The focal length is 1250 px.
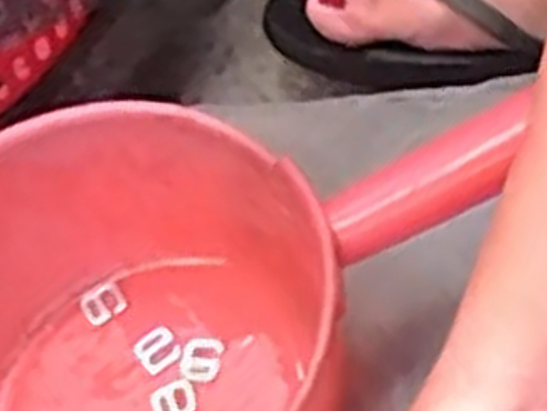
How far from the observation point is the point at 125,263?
576 mm

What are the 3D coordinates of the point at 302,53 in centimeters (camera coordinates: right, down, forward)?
(1.4, -7.4, 61.1)

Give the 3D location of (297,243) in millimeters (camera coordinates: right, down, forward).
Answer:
(11, 16, 541)

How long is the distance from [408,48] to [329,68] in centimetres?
4.0

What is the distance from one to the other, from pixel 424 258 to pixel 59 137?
0.157 metres

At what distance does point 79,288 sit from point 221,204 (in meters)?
0.083

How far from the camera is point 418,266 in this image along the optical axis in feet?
1.748

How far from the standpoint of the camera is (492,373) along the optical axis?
0.376 m

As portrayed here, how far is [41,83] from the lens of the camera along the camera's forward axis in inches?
26.58

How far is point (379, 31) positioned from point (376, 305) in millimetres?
148

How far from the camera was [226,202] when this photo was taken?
53.9cm

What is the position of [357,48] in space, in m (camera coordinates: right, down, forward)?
(0.040, -0.076, 0.607)

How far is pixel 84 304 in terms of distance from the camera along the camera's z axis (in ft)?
1.914

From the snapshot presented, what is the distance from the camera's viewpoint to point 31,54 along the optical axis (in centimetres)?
65.6

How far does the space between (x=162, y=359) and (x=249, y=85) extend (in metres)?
0.164

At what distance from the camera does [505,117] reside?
0.454 meters

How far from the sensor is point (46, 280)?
571 mm
